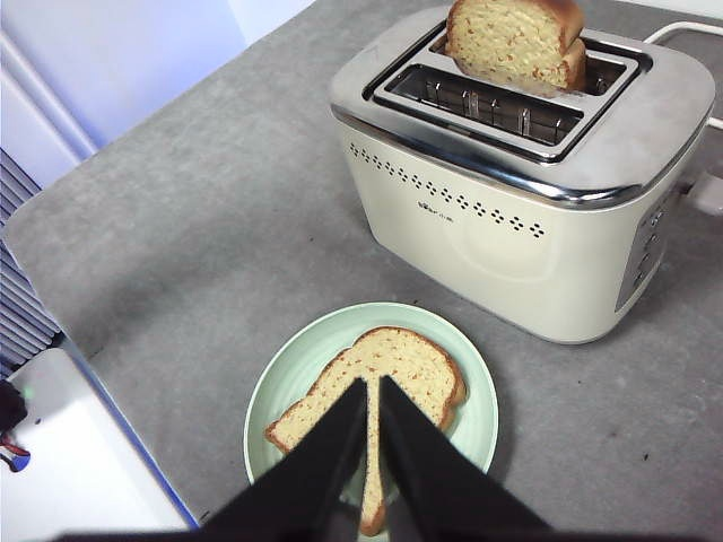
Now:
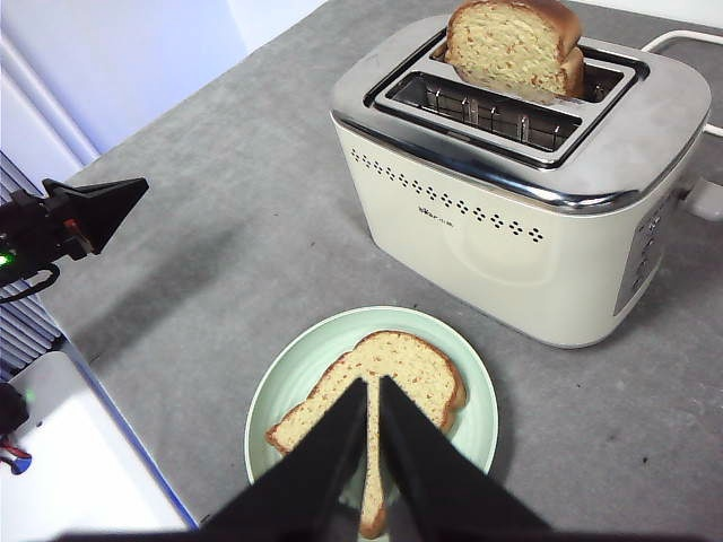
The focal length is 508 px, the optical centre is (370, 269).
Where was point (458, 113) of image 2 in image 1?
[458, 106]
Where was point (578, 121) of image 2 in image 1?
[580, 114]
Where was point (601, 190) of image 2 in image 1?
[603, 184]
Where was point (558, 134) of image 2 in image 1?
[560, 128]
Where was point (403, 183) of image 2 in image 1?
[403, 178]
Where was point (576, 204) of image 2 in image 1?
[578, 199]
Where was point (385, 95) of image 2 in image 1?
[384, 88]
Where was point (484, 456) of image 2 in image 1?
[483, 454]
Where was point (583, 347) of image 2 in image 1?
[584, 343]
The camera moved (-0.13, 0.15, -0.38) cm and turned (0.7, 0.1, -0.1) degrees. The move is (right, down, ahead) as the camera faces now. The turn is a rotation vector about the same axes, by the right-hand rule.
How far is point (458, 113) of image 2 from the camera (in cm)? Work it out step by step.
In image 1: (458, 106)
Lens distortion: small
With the camera's turn undone = (458, 106) rotated by (-0.7, -0.1, 0.1) degrees = (457, 113)
Shift in x = 457 − 458 = -1 px, too small to triangulate
Depth by eye ≈ 39.1 cm
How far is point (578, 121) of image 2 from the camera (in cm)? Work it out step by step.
In image 1: (580, 114)
Lens distortion: small
With the camera's turn undone = (580, 114) rotated by (-0.7, -0.1, 0.1) degrees = (578, 121)
Shift in x = 578 − 578 = 0 px, too small to triangulate
Depth by eye ≈ 32.1 cm
